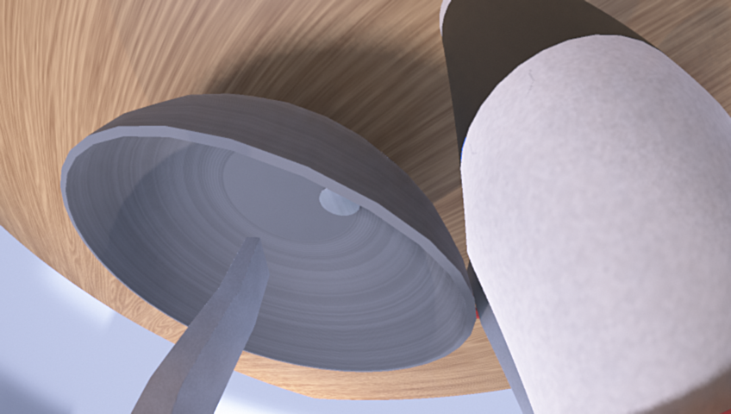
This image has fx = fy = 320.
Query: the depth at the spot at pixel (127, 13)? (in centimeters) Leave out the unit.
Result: 9.9
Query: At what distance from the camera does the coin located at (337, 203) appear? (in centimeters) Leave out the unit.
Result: 16.4
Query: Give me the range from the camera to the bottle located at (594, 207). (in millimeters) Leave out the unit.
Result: 21
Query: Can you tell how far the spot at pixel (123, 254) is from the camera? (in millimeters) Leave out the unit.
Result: 147
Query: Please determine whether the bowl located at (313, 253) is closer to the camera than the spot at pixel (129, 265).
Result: No.
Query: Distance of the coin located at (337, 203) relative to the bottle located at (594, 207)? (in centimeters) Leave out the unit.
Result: 14.6
